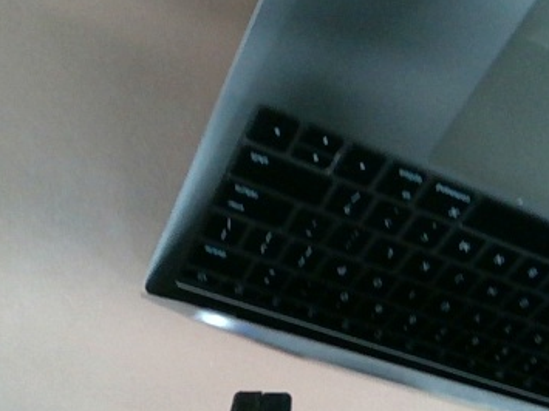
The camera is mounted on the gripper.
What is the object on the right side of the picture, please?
A laptop computer
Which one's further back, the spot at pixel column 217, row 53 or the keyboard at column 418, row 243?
My answer is the keyboard at column 418, row 243.
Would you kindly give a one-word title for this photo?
Laptop
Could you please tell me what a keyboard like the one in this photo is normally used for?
It is normally used for typing text and commands into a computer.
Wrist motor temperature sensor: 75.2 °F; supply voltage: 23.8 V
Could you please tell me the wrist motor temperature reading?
75.2 °F
